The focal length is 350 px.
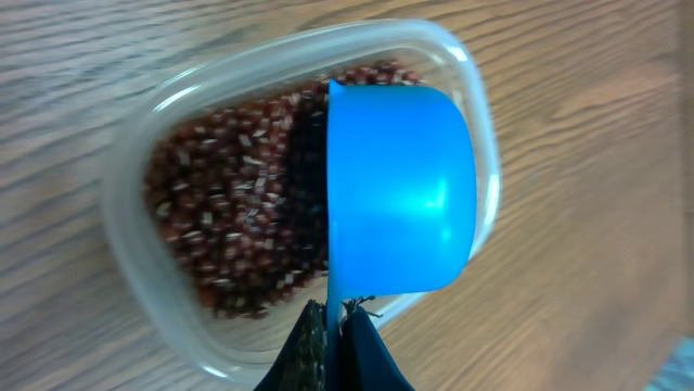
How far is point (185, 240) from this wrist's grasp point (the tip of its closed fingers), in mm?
70

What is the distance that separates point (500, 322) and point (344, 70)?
263 mm

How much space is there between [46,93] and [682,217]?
676 mm

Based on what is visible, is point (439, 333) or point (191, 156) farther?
point (439, 333)

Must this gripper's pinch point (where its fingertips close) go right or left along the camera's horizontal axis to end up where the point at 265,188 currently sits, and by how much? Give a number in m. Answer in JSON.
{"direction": "left", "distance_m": 0.034}

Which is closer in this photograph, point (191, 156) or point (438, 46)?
point (191, 156)

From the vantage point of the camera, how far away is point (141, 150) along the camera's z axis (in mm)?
163

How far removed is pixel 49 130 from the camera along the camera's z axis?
0.478 feet

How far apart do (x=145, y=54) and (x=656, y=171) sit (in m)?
0.54

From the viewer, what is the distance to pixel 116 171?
0.521 feet

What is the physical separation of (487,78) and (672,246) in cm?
42.1

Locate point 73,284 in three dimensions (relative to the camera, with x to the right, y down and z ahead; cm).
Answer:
(-12.1, 4.0, 15.5)

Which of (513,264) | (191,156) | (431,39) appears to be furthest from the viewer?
(513,264)

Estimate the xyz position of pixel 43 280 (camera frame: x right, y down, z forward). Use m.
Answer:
(-0.129, 0.037, 0.150)

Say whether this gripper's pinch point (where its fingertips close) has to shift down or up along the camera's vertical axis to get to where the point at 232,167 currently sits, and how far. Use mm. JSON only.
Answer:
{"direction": "up", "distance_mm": 45}

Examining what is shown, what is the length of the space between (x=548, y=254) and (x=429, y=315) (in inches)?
5.89

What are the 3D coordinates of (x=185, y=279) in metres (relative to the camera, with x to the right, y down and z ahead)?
(-0.061, 0.033, 0.136)

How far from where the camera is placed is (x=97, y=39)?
15.0cm

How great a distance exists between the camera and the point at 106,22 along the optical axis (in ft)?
0.50

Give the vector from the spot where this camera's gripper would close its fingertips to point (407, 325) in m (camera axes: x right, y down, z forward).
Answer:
(0.046, 0.061, 0.161)

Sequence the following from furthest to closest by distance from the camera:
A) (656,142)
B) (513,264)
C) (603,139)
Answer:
(656,142), (603,139), (513,264)

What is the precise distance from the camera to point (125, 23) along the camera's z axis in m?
0.15

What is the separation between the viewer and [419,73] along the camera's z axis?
17.2cm

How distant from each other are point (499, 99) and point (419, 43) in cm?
15.3

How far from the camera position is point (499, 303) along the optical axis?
0.30 metres

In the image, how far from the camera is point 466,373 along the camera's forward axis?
0.29 metres

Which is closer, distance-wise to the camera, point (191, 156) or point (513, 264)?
point (191, 156)
